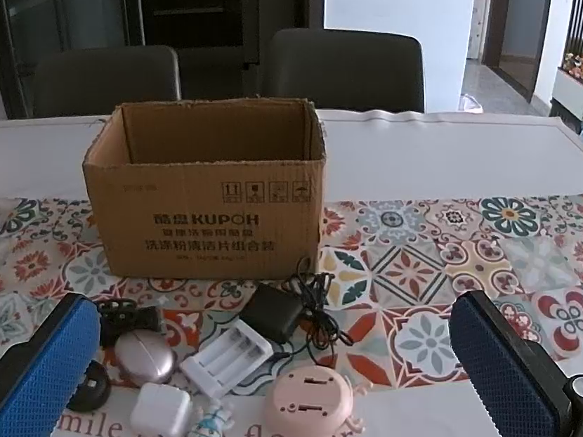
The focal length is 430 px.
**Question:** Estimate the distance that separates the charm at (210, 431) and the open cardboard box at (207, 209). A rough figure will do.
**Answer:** Straight line: 8 in.

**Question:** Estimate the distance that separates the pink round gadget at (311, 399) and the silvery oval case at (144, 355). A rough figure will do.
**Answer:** Straight line: 6 in.

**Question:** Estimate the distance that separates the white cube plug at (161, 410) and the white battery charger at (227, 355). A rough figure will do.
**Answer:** Straight line: 3 in.

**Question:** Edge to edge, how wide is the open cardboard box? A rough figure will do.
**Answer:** Around 9 in, I'd say.

